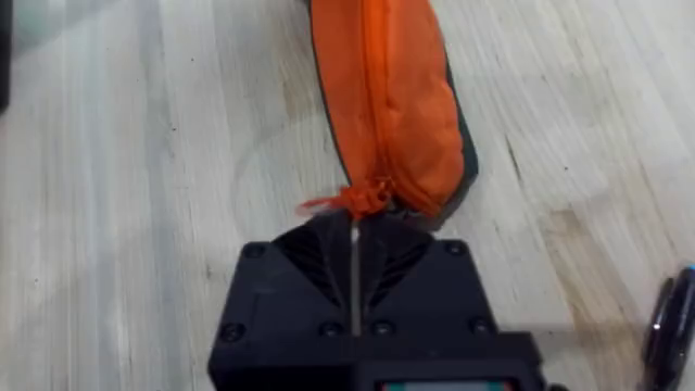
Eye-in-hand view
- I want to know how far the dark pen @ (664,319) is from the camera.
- about 0.204 m
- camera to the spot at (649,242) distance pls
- about 0.219 m
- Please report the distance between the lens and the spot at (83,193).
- about 0.304 m
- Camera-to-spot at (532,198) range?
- about 0.237 m
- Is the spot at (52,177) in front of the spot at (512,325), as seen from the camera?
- no
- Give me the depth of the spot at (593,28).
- about 0.254 m
